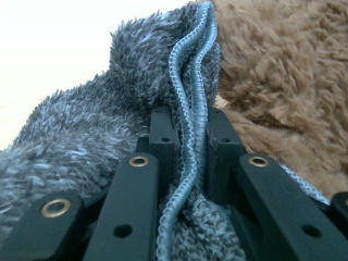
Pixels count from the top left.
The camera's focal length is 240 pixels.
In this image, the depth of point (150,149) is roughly 0.084 m.
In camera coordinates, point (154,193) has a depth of 0.063 m.
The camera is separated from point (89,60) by 0.263 m.
